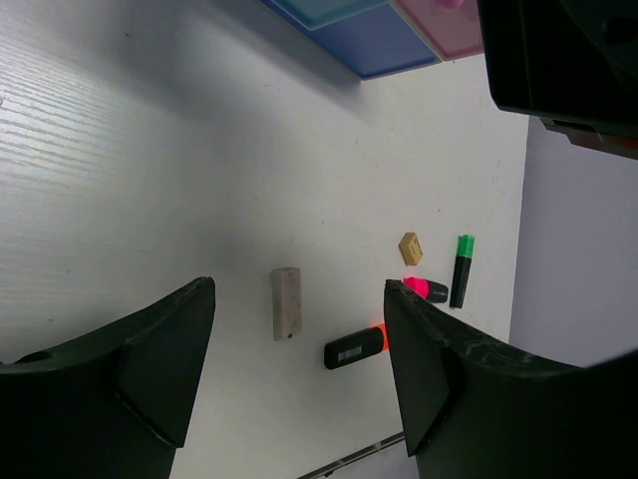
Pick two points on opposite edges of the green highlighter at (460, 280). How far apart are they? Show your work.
True size ~ 10.5 cm
Edge pixels: (456, 308), (467, 235)
Apparent size = sqrt((467 - 456)**2 + (308 - 235)**2) = 74 px
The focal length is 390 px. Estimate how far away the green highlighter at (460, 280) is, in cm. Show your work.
Depth = focal length * true size / apparent size = 390 * 10.5 / 74 = 55.3 cm
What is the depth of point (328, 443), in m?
0.364
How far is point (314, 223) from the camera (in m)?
0.332
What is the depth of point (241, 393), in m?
0.284
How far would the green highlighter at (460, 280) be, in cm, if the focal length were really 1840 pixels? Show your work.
Depth = focal length * true size / apparent size = 1840 * 10.5 / 74 = 261.1 cm
